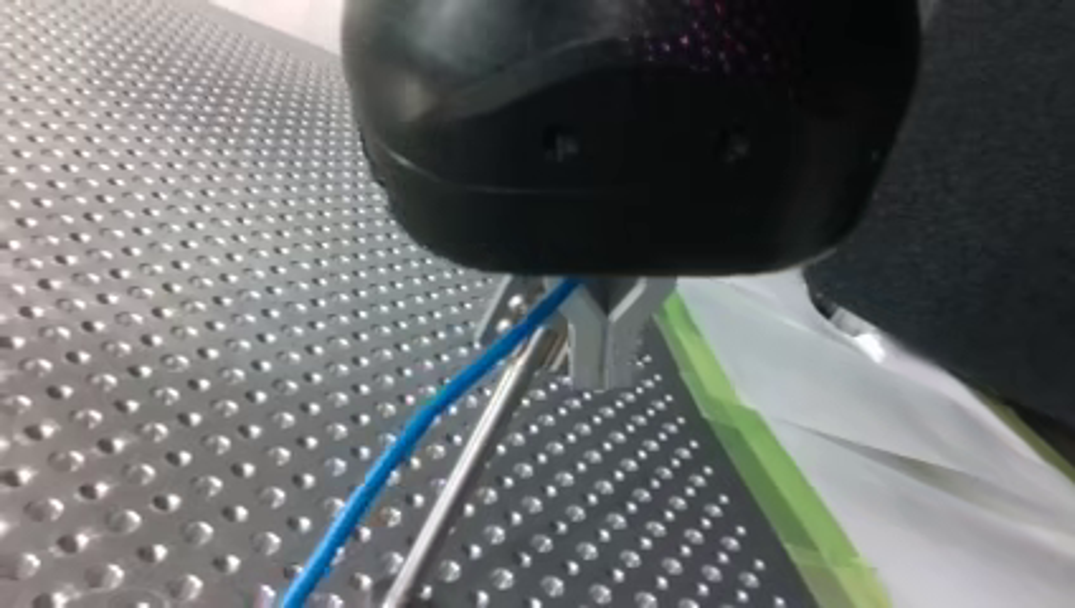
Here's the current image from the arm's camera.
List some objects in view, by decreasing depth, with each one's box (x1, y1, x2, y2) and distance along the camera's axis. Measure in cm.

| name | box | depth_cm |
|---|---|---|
| green tape | [976, 393, 1075, 484] | 73.2 |
| white plastic sheet | [679, 274, 1075, 608] | 49.9 |
| green tape | [657, 294, 890, 608] | 38.6 |

